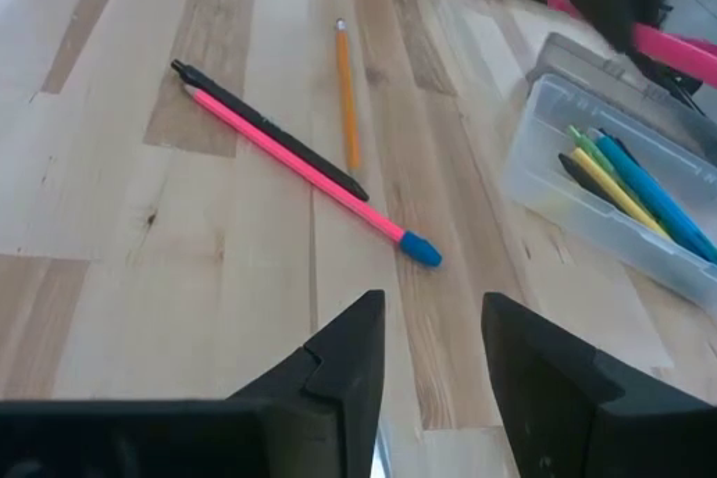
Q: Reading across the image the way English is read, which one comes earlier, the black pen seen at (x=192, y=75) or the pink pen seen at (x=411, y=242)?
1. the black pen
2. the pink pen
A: 1. the black pen
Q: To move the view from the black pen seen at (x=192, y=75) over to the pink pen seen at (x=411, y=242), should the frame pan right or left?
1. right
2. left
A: 1. right
